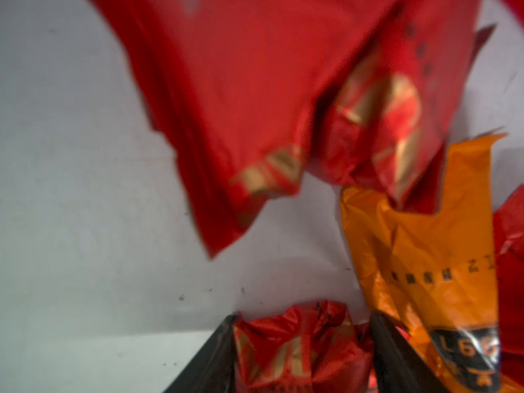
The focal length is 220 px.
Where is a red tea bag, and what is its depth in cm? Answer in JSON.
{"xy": [297, 343], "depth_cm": 8.1}
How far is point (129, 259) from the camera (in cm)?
7.6
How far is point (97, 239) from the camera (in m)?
0.072
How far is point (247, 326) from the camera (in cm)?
8.5
